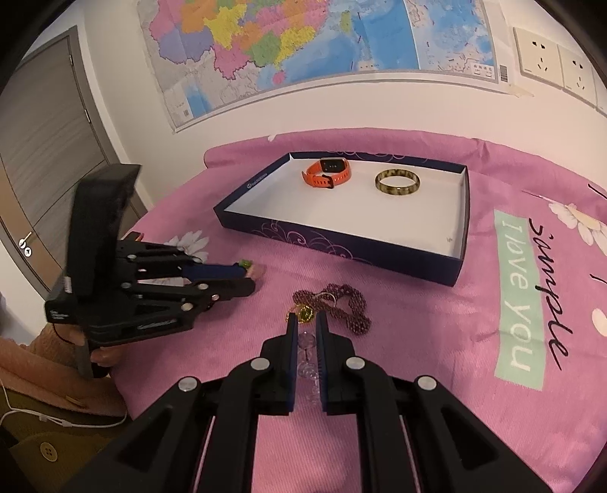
depth to the spot at <290, 184> (centimeters): 35.4
depth to the spot at <195, 86> (centimeters): 46.6
depth to the spot at <250, 375> (centimeters): 6.9
depth to the spot at <316, 443> (centimeters): 11.2
